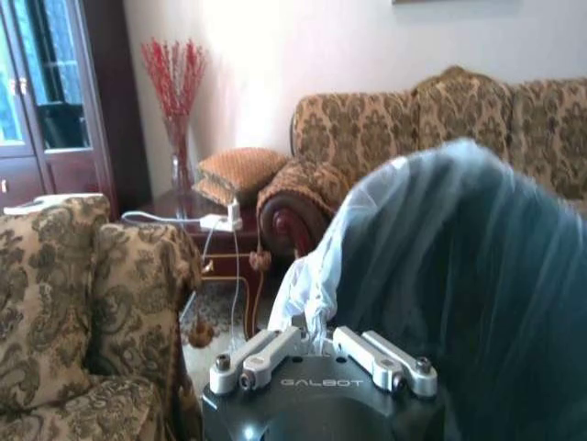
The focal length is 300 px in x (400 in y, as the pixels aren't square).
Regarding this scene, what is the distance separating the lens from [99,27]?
176.8 centimetres

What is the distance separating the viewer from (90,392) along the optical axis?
70.8 centimetres

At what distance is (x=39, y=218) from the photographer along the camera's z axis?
2.537 feet

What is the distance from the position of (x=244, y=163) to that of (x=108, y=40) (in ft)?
3.46

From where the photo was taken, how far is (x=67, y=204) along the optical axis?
78.6cm

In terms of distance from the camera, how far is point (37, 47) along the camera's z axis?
1.74 meters

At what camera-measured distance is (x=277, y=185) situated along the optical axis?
1334 mm

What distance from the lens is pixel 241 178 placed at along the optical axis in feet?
5.31

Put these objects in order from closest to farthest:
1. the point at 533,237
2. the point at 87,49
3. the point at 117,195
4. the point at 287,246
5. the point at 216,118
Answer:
the point at 533,237 → the point at 287,246 → the point at 87,49 → the point at 117,195 → the point at 216,118

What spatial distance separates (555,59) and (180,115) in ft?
7.94

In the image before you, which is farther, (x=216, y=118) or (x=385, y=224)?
(x=216, y=118)

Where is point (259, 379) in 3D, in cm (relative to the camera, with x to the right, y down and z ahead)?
(-1.6, 4.9, 12.2)

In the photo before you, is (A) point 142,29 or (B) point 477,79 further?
(A) point 142,29

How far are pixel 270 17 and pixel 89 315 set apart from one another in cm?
171.9

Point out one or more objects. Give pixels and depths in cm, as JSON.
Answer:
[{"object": "greyish bag", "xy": [320, 277], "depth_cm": 18.0}]

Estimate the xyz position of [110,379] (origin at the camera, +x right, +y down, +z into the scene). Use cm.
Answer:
(-46.9, 29.7, 74.3)

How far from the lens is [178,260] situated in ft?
2.81

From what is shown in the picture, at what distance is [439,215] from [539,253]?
7.0 centimetres
